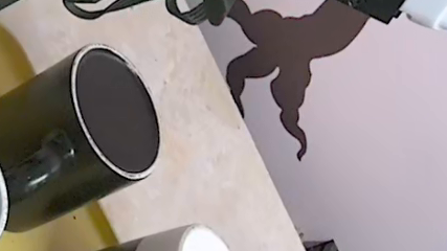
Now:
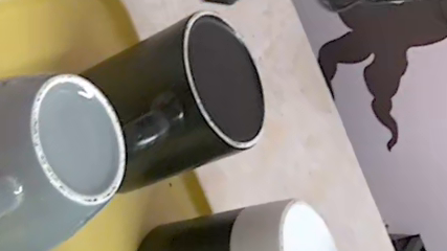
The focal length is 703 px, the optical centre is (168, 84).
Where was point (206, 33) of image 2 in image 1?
[94, 66]
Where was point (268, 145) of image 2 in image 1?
[174, 169]
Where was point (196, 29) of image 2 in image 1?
[84, 63]
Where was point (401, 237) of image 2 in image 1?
[315, 244]
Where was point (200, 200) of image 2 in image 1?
[105, 230]
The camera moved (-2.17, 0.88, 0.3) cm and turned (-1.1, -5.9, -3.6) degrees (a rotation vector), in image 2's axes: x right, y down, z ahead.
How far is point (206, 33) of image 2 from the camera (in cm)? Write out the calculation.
Match in image 1: (94, 66)
Lens distortion: small
Without the rotation = (94, 66) rotated by (1.1, 5.9, 3.6) degrees = (168, 50)
Parallax in x = 168 - 206 = -38 px
Pixels from centre = 168 - 168 = 0 px
Depth = (focal length * move right - pixels from centre * move ahead) / parallax = (703 * (-2.17) - 0 * 0.3) / (-38) = (-1525.51 - 0) / (-38) = -1525.51 / (-38) = 40.1 cm
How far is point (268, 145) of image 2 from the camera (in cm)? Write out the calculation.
Match in image 1: (174, 169)
Lens distortion: small, but non-square pixels can throw off triangulation
Depth: about 63.2 cm
